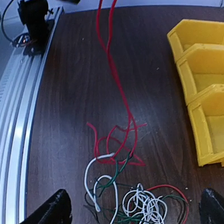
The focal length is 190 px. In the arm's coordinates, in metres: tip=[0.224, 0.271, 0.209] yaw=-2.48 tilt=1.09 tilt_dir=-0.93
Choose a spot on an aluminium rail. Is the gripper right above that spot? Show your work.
Aluminium rail: pixel (5, 134)
Spot straight below the gripper: (130, 219)
Gap right in the image ~ -0.263 m
Gap up in the image ~ 0.140 m
Image right, in the arm's axes = (cos(yaw), sin(yaw)) = (cos(-2.48), sin(-2.48)) = (-0.789, -0.614)
Image up, in the arm's axes = (-sin(yaw), cos(yaw)) = (0.614, -0.789)
Move = gap right * image right + gap up * image up = -0.263 * (-0.789, -0.614) + 0.140 * (0.614, -0.789) = (0.293, 0.051) m
Target = tip + move = (0.224, 0.271) + (0.293, 0.051) = (0.517, 0.322) m
Distance to move = sqrt(0.293**2 + 0.051**2) = 0.297 m
Lined up (within 0.02 m)? 0.297 >= 0.02, so no
